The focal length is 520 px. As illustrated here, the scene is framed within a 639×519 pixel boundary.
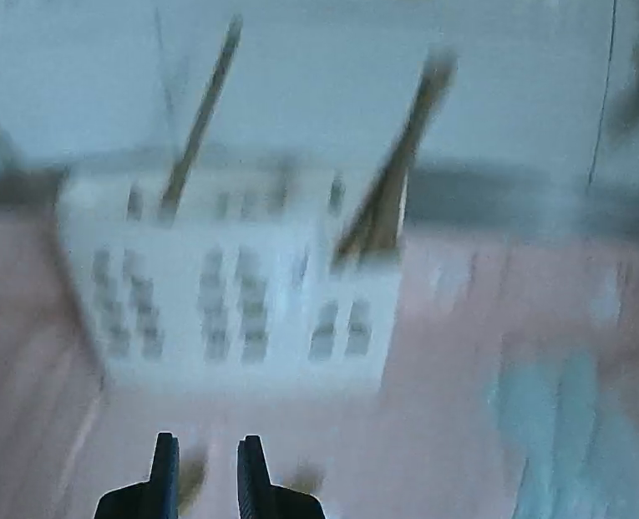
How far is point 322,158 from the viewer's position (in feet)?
1.256

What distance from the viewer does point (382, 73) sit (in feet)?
1.136

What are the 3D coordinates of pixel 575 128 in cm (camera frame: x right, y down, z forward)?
(20.2, -10.4, 35.6)

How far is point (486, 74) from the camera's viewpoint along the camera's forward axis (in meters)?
0.341

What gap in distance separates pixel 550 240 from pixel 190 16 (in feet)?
1.010

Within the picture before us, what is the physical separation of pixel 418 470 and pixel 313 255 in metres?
0.145

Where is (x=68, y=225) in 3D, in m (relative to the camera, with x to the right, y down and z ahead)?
(-0.129, -0.020, 0.245)

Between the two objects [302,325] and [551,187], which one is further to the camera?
[551,187]

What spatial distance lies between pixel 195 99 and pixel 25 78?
0.141 meters

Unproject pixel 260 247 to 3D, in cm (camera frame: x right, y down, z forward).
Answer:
(-3.0, -0.6, 25.7)

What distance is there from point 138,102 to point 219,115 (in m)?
0.063

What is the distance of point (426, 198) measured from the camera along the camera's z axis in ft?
1.234

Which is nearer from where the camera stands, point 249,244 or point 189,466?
point 249,244

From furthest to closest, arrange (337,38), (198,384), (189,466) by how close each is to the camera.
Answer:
(337,38)
(198,384)
(189,466)

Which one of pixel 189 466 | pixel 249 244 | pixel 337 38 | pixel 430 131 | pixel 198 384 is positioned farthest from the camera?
pixel 430 131

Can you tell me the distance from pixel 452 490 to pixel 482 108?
0.846ft

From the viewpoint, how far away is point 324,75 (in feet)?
1.142

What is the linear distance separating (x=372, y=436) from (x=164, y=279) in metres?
0.161

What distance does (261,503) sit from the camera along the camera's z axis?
8.9cm

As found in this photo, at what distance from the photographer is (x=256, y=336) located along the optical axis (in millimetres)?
291

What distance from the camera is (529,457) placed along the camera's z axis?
298 mm

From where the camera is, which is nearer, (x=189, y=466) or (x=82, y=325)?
(x=189, y=466)

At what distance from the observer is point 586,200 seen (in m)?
0.367
